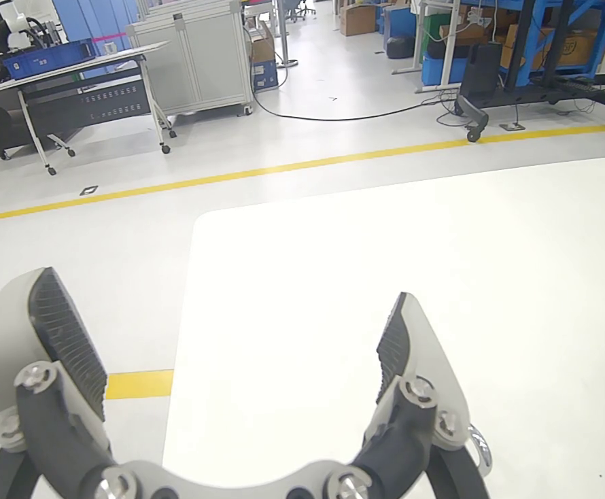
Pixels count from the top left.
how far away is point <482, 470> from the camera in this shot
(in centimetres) Its depth is about 24.5 centimetres.
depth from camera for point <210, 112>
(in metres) The camera is 3.250 metres from point <210, 112>.
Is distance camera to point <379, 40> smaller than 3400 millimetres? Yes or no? No.
